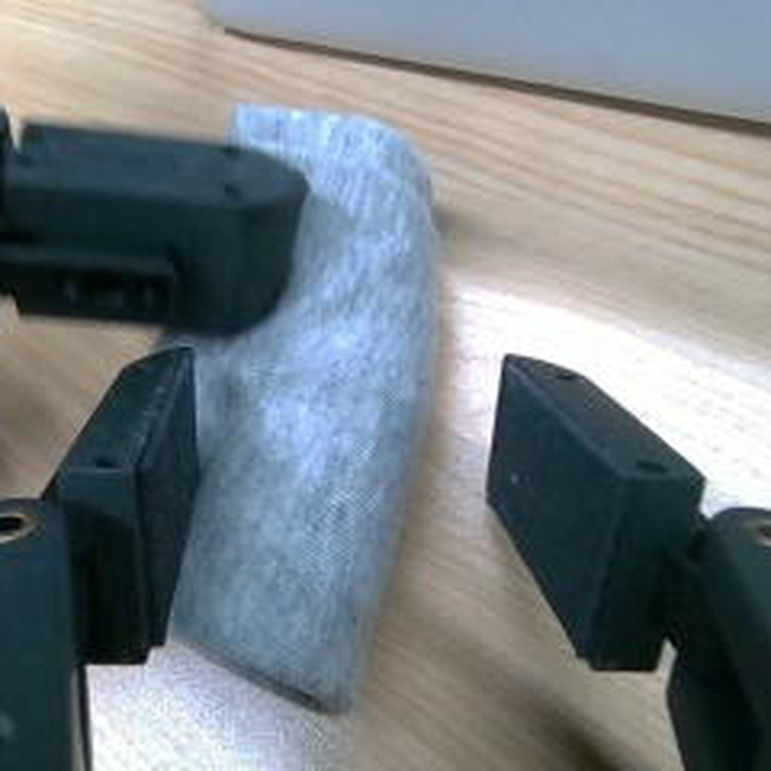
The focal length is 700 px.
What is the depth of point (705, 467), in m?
0.10
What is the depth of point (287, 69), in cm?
18.0
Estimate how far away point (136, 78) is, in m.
0.20
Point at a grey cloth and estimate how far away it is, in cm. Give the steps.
Position in the image: (316, 383)
Edges: (229, 665), (352, 117)
Size in pixels = sqrt((352 - 229)^2 + (665 - 117)^2) = 562 px
Physical size: about 7.5 cm
Distance from the camera = focal length * physical size / size in pixels = 700 * 7.5 / 562 = 9.3 cm
